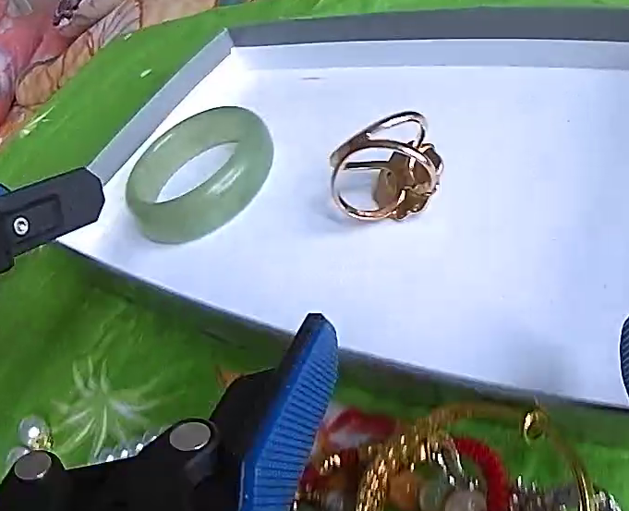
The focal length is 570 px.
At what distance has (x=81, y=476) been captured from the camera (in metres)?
0.09

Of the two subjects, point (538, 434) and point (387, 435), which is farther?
point (387, 435)

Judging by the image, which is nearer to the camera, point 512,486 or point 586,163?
point 512,486

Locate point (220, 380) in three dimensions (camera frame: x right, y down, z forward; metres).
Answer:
(-0.035, 0.044, 0.198)

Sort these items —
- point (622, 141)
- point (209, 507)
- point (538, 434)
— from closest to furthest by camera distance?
point (209, 507) → point (538, 434) → point (622, 141)

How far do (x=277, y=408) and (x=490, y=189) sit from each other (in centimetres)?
13.7

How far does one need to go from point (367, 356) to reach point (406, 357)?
1.41 inches

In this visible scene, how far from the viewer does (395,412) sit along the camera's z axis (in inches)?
6.36

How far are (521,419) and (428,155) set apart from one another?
0.12 meters

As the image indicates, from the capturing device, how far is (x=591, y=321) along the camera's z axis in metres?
0.15

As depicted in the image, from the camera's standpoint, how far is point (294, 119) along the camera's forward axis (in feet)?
0.92

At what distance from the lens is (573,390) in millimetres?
141

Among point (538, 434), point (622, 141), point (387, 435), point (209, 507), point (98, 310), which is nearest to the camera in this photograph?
point (209, 507)

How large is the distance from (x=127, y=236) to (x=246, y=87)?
11.4cm

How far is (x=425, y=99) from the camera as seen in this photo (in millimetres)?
250

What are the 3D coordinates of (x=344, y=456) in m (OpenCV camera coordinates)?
(0.006, 0.056, 0.154)

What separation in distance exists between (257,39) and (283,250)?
161 millimetres

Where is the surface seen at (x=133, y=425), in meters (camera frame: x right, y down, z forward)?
(-0.071, 0.063, 0.201)

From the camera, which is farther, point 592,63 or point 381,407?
point 592,63

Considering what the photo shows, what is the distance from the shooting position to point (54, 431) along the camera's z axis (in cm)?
21.6

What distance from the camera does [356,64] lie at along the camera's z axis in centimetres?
29.2

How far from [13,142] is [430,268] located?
426 mm

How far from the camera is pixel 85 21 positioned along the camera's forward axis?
936 millimetres
